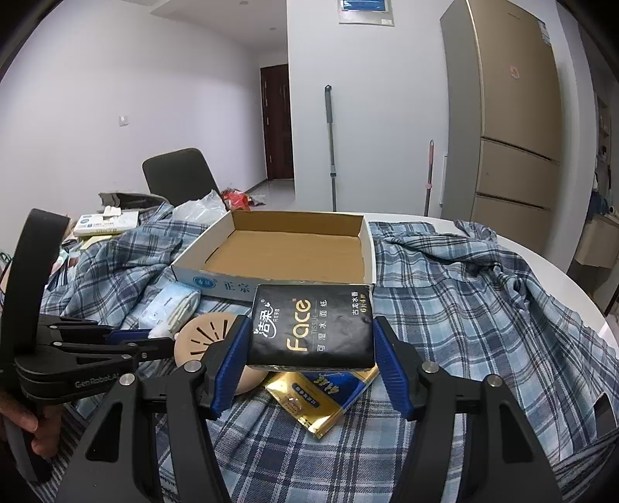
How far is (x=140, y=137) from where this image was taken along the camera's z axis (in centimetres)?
139.1

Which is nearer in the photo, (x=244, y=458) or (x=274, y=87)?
(x=244, y=458)

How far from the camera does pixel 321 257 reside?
0.345m

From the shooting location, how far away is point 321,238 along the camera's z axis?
394mm

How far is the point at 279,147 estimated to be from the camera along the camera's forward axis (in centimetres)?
383.9

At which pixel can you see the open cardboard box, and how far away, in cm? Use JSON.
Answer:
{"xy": [286, 252], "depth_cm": 36.2}

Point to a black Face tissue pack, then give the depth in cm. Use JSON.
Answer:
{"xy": [312, 327], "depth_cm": 11.2}

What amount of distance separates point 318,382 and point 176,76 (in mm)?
2671

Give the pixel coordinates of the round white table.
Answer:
[573,286]

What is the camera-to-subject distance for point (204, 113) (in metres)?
2.143

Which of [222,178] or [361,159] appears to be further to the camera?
[222,178]

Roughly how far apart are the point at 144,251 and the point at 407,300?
15.74 inches

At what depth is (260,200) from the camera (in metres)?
3.131

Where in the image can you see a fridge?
(507,136)

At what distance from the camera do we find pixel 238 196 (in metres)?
2.381

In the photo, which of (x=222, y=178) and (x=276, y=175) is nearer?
(x=222, y=178)

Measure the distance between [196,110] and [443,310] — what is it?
2777 millimetres

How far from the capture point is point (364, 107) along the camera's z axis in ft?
3.744

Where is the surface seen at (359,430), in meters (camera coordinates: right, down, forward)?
(0.037, 0.126, 0.137)

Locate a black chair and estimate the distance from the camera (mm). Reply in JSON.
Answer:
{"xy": [178, 174], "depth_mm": 894}

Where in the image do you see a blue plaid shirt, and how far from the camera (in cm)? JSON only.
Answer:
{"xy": [464, 310], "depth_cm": 23.3}

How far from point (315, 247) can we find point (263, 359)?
0.277 meters

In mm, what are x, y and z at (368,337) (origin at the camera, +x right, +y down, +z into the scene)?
(29, 38, 108)
